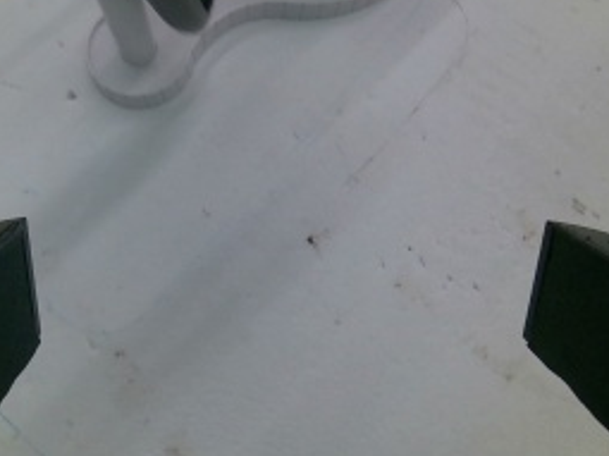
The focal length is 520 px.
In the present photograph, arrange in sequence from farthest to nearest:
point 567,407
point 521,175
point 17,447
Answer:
point 521,175, point 567,407, point 17,447

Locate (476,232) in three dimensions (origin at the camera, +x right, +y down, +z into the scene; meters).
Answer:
(0.089, 0.002, 0.289)

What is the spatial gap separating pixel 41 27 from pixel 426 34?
222 mm

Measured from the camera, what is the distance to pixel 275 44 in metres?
0.295

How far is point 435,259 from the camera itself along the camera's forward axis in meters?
0.283

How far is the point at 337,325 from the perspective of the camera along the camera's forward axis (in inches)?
10.57

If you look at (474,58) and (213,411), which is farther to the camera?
(474,58)

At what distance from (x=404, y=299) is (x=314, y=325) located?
0.160ft

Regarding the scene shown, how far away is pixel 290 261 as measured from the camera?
27.1cm

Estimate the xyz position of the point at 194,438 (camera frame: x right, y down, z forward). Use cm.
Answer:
(-5.3, 10.2, 24.8)

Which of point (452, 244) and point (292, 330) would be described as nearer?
point (292, 330)

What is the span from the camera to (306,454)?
25.4 cm

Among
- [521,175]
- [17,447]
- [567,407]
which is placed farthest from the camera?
[521,175]

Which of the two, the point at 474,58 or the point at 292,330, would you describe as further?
the point at 474,58

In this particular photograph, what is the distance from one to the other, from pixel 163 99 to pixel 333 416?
18.6 centimetres

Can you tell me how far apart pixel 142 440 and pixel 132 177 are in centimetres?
13.3

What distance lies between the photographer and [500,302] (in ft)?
0.929

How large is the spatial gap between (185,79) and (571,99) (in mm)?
218

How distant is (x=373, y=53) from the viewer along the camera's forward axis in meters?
0.302

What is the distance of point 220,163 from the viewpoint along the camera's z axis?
27.6cm

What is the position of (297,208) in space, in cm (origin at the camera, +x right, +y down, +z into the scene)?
(-0.5, -1.0, 27.8)

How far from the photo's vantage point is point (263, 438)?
0.829 ft

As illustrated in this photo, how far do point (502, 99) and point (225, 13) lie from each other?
16.3 cm
